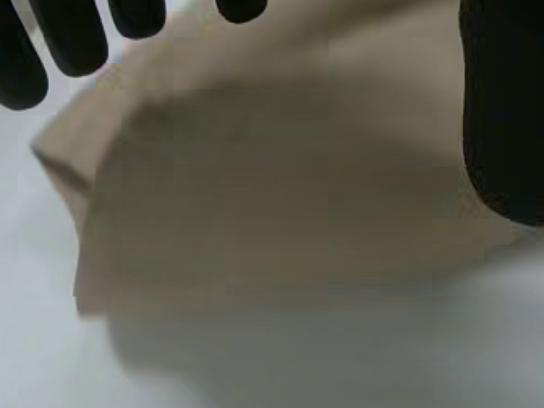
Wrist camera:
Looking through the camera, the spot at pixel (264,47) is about 12 inches away.
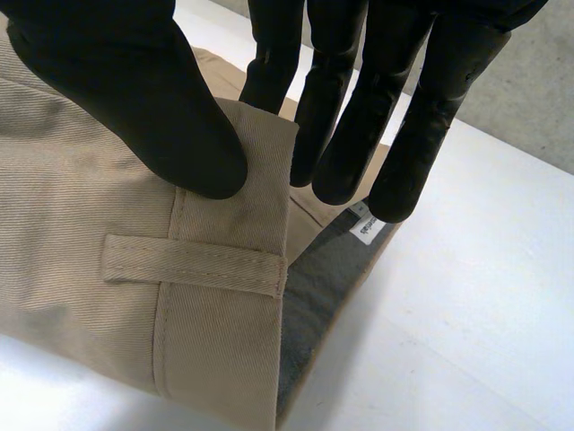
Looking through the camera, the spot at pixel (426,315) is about 9 inches away.
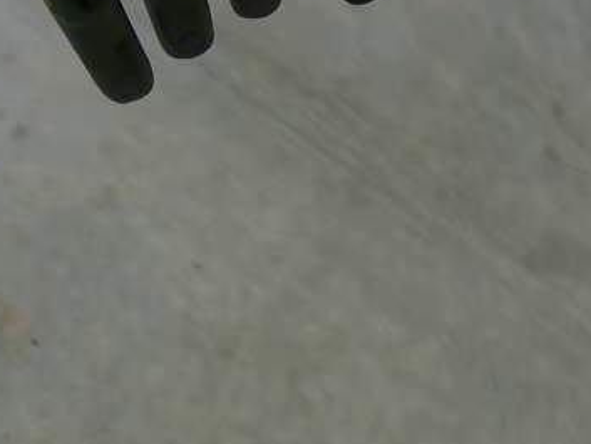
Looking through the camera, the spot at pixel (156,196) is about 20 inches away.
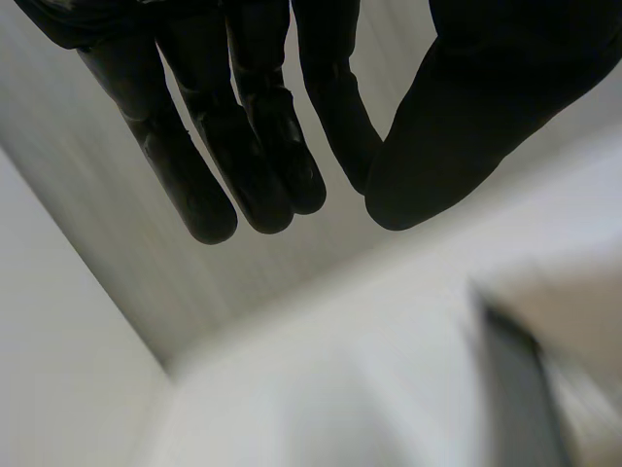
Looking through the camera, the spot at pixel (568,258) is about 16 inches away.
